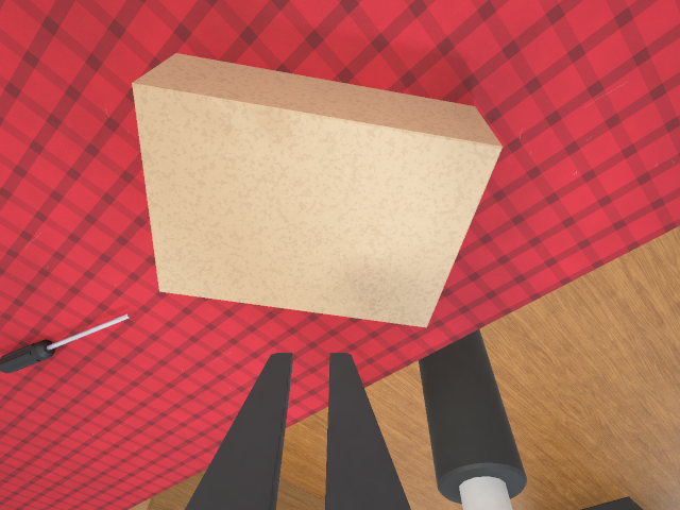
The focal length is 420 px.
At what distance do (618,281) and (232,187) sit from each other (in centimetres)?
116.2

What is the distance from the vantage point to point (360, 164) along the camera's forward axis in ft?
0.599

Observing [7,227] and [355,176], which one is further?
[7,227]

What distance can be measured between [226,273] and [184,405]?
22.9 cm

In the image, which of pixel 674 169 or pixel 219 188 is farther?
pixel 674 169

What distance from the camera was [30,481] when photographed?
1.624ft

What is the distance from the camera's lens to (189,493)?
4.723 feet

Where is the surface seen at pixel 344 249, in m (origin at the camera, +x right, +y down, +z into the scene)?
(0.002, -0.003, 0.210)

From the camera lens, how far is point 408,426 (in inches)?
59.00

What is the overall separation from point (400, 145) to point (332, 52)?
0.217 ft

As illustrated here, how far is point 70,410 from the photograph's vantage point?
40.1cm

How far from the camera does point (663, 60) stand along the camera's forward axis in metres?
0.203

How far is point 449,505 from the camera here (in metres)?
1.872

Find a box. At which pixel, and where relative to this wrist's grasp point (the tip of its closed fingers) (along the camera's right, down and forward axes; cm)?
(306, 188), offset (-0.6, -6.2, 5.7)

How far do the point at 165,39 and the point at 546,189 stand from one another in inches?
8.65

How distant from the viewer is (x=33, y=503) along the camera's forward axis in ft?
1.741

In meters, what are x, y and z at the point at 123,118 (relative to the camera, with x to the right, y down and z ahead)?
(-0.117, -0.074, 0.228)

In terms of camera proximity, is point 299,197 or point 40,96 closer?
point 299,197

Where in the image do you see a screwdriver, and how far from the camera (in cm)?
(45, 349), 33.0 cm
